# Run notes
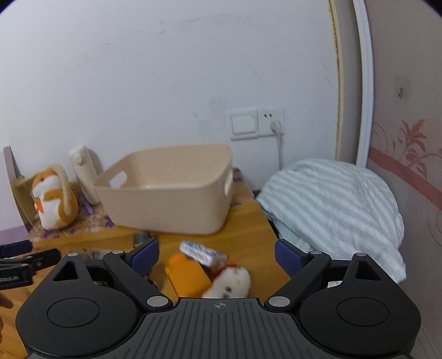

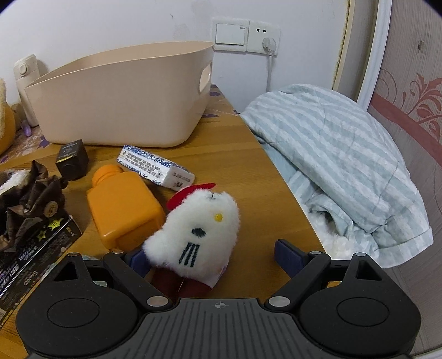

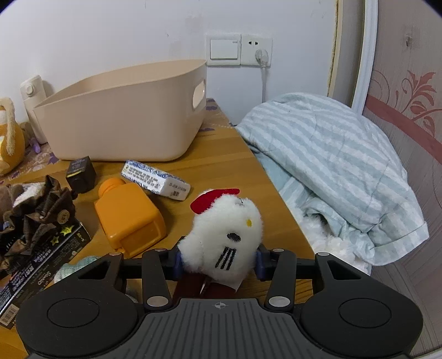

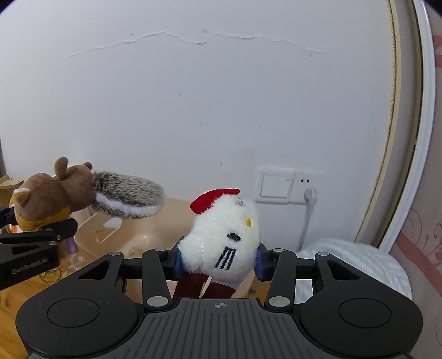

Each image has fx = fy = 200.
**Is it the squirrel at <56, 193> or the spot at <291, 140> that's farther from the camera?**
the spot at <291, 140>

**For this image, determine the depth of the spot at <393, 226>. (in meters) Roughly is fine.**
0.43 m

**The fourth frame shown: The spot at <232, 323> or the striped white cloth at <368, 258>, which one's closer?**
the spot at <232, 323>

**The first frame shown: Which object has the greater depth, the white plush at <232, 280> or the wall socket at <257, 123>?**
the wall socket

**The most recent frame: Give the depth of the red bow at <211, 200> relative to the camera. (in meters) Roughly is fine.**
0.14 m

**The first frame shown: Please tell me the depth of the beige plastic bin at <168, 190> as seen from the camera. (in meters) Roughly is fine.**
0.33 m

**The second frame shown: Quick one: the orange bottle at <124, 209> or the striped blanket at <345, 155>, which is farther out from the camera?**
the striped blanket

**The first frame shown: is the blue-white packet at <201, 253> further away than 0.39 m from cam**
no

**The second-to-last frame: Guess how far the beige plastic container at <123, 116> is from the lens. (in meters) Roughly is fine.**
0.22 m

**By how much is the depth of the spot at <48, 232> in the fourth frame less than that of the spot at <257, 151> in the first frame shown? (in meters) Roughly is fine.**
0.50 m

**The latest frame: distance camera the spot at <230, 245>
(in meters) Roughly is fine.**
0.11 m

